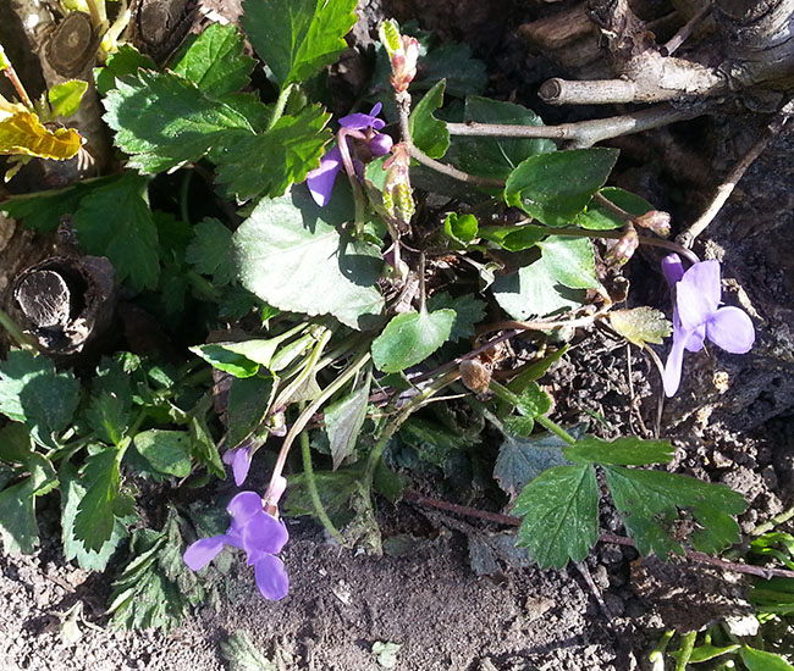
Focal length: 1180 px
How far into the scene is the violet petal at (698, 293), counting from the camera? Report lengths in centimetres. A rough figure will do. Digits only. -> 19
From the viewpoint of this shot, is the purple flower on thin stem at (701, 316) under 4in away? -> No
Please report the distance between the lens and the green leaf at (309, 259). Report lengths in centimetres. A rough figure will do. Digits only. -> 19
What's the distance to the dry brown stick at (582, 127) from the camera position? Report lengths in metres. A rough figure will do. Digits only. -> 0.21
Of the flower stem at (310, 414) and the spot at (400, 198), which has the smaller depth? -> spot at (400, 198)
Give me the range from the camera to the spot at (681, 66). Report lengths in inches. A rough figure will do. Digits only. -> 8
